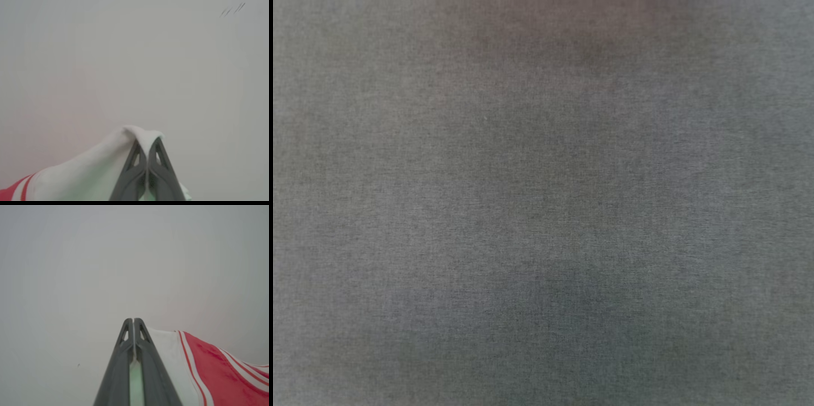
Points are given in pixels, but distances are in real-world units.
I want to know how far the point at (64, 132) is from the point at (220, 148). Tell me briefly. Close to 28.2 cm.
Camera-to-point at (228, 88) range? Answer in a sentence. That's 33.6 cm.
What's the straight distance from the point at (240, 180) over to the point at (13, 69)? Tell me briefly. Roughly 46.2 cm in a straight line.
distance camera the point at (220, 148)
Tell me briefly. Depth: 32.6 cm.
